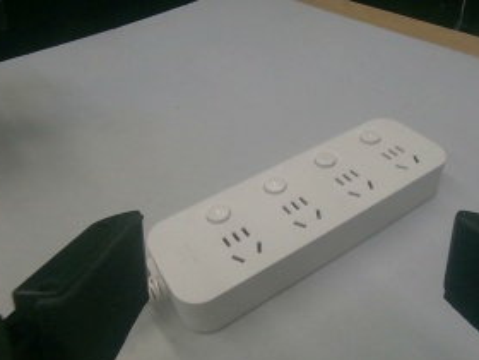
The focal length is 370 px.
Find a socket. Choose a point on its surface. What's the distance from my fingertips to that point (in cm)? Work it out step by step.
Where the fingertips would meet: pixel (283, 227), depth ~ 11.2 cm
Socket: pixel (238, 246), depth ~ 20.9 cm
Ahead = object depth - fingertip depth = 20.9 - 11.2 = 9.7 cm
Right of the fingertips ~ -1.8 cm
Down from the fingertips ~ 1.6 cm
Straight-line distance = sqrt(ahead**2 + right**2 + down**2) = sqrt(9.7**2 + (-1.8)**2 + 1.6**2) = 10.0 cm
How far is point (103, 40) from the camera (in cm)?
52.8
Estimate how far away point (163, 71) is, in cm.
44.5
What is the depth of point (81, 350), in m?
0.064
